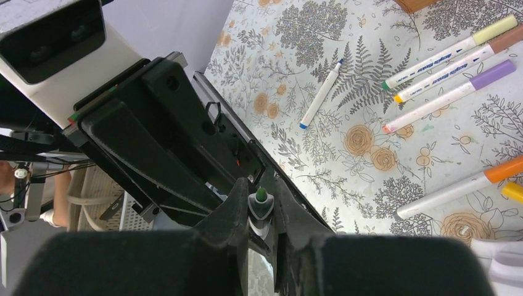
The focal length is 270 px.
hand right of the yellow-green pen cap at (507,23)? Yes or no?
No.
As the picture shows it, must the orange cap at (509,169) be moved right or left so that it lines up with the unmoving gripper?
Left.
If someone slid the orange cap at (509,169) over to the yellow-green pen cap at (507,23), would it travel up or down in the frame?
Up.
